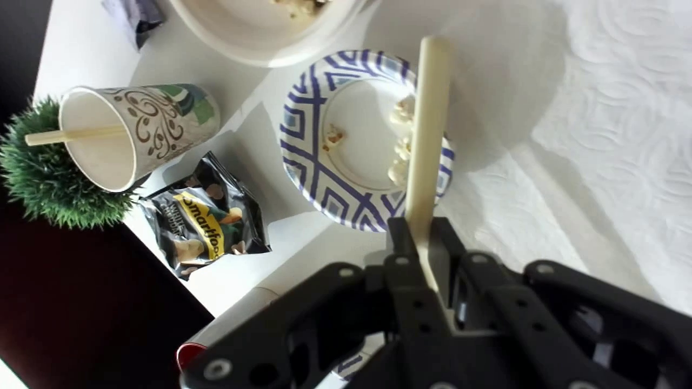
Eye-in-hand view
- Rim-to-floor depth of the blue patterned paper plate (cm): 3.8
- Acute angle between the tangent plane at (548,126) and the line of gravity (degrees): 90
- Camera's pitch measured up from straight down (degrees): 35
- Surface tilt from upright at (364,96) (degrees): 86
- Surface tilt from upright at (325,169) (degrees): 33
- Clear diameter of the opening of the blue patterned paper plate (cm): 13.3
